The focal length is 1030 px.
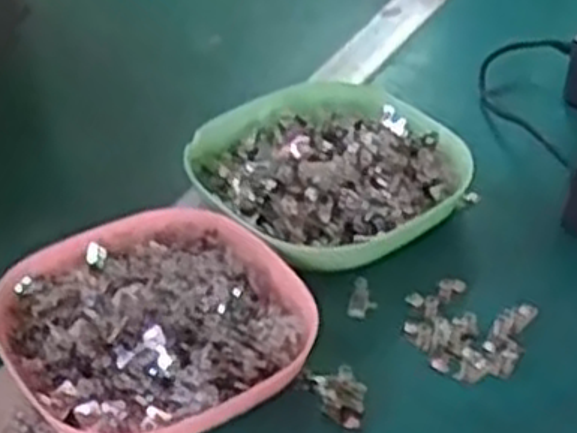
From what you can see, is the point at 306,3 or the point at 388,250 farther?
the point at 306,3

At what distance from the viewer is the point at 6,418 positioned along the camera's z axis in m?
0.460

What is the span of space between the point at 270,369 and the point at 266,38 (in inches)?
14.27

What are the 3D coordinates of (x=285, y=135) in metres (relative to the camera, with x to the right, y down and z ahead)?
(-0.001, -0.046, 0.592)

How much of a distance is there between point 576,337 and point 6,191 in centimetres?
41.8

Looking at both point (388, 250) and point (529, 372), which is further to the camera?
point (388, 250)

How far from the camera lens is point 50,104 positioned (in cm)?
74.1

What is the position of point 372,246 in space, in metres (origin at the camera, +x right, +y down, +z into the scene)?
(0.043, 0.015, 0.526)

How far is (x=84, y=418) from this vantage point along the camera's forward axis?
0.436 meters

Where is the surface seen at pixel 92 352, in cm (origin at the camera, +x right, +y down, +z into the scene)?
(-8.7, 6.1, 45.7)

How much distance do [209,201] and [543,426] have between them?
0.209 meters

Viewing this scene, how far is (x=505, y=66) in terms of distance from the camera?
69.0cm

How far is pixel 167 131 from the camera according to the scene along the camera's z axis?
75.1 centimetres

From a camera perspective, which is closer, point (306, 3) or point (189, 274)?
point (189, 274)

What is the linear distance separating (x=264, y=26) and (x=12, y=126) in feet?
0.632

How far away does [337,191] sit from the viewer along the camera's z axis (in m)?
0.550

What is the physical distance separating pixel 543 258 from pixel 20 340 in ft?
0.888

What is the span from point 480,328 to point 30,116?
15.10 inches

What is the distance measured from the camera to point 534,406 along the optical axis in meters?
0.468

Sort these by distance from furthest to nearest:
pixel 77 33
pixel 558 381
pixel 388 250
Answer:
pixel 77 33 > pixel 388 250 > pixel 558 381

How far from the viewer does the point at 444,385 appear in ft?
1.565

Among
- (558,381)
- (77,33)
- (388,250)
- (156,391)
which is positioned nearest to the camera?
(156,391)

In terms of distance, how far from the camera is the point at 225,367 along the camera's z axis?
44.9 centimetres
